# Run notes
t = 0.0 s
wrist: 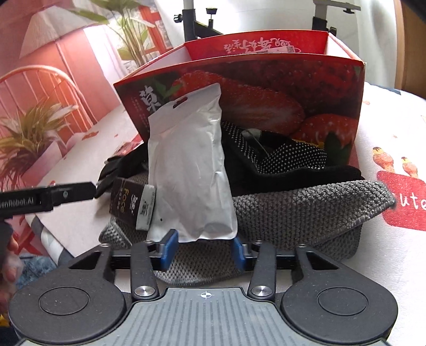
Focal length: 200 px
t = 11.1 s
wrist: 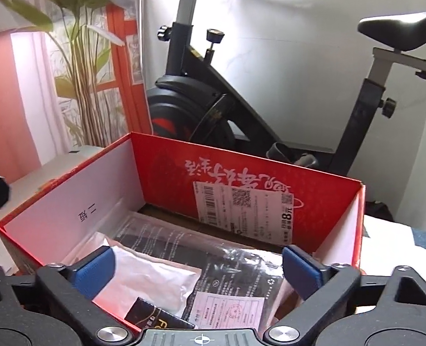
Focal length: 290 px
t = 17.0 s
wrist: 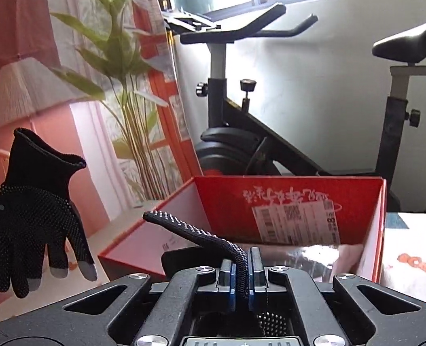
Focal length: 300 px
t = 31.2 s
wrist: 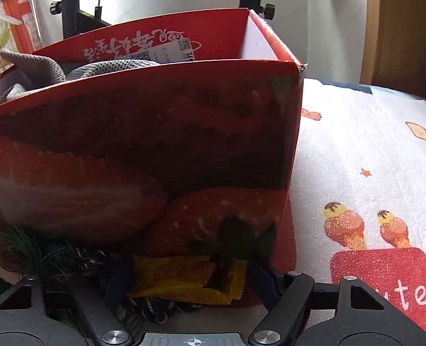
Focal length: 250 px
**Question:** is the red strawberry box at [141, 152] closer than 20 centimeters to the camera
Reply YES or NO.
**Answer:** YES.

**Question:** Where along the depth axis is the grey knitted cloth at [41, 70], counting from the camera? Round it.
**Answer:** Around 23 centimeters.

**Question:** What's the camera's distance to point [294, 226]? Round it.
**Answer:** Around 18 centimeters.

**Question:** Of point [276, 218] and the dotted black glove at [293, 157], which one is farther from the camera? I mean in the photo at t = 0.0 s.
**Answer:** The dotted black glove at [293, 157].

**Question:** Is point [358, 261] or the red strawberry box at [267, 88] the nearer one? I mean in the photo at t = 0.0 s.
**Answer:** Point [358, 261].

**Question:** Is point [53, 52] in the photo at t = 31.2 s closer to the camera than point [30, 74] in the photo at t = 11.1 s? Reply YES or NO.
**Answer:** YES.

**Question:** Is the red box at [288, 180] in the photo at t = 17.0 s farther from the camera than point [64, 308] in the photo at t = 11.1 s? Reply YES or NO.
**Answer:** YES.

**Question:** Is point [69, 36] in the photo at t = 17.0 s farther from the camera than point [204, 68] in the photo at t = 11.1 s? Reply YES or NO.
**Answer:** NO.

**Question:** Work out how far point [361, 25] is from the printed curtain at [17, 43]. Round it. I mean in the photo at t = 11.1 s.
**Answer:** Around 78 centimeters.

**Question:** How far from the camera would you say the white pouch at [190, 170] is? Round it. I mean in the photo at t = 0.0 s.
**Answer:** Around 17 centimeters.

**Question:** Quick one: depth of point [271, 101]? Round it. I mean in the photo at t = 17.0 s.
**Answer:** Around 121 centimeters.

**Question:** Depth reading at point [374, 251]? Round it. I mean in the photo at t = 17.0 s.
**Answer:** Around 24 centimeters.

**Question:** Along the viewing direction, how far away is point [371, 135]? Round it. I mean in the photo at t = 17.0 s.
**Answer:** Around 103 centimeters.

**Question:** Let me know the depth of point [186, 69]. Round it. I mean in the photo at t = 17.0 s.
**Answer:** Around 128 centimeters.

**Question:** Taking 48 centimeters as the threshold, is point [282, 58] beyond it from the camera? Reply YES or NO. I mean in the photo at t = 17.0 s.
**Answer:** YES.

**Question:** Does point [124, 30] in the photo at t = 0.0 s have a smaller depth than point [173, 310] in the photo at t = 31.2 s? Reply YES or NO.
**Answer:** NO.

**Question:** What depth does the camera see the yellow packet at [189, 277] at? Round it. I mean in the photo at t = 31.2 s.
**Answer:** Around 13 centimeters.

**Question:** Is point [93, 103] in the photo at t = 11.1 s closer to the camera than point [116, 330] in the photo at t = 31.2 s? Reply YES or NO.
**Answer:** NO.

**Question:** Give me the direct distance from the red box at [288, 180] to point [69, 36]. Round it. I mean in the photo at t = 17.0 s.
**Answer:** Around 59 centimeters.

